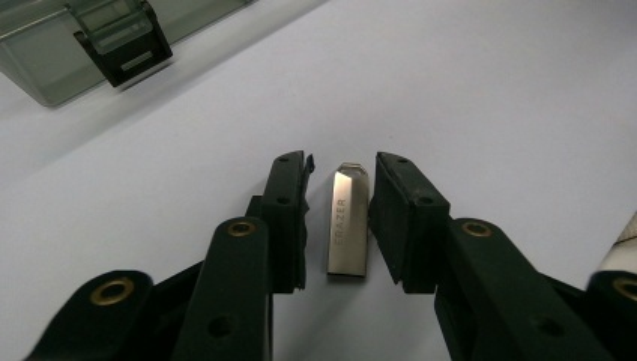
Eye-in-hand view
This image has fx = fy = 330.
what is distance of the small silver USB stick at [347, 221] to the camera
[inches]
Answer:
4.2
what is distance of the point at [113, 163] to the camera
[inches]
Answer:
4.6
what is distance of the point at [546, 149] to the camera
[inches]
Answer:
5.0
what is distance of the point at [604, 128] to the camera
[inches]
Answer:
5.3
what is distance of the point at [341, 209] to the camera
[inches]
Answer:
4.2
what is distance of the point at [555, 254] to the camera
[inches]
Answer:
4.3
